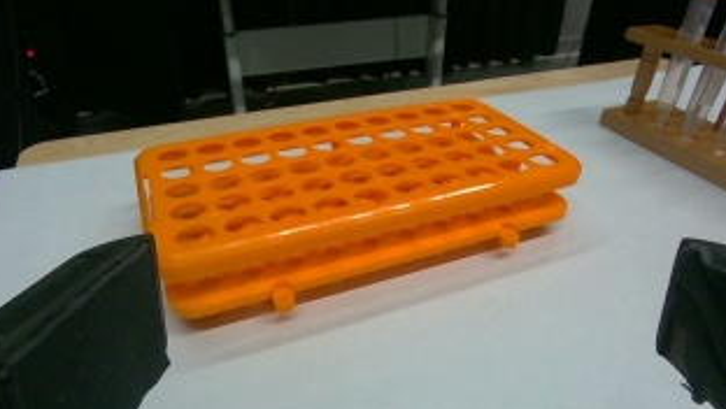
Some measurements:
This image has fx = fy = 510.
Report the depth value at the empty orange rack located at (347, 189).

273 mm

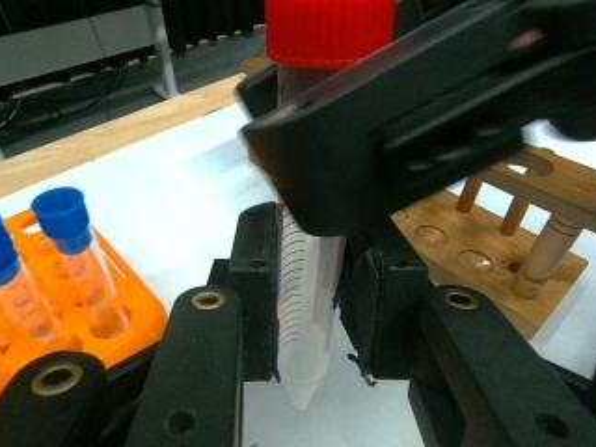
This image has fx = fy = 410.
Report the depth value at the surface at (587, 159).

358 mm

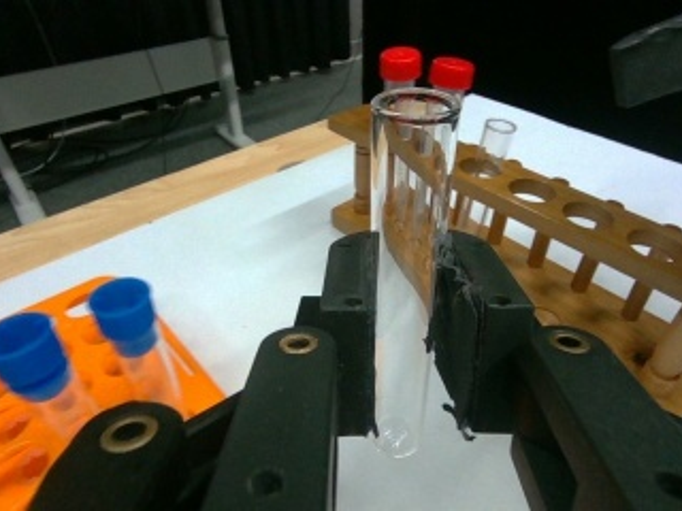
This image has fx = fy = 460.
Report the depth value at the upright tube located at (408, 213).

75 mm

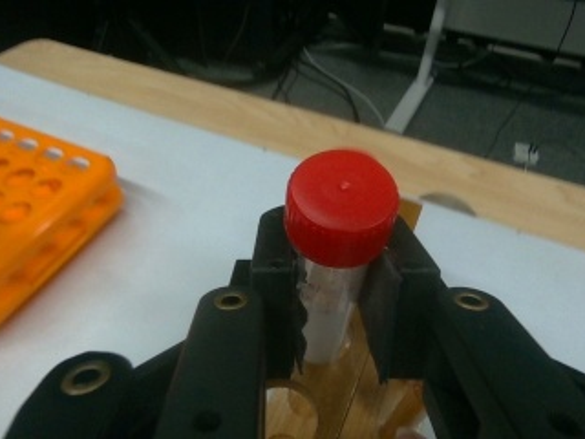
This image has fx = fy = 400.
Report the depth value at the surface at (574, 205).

322 mm

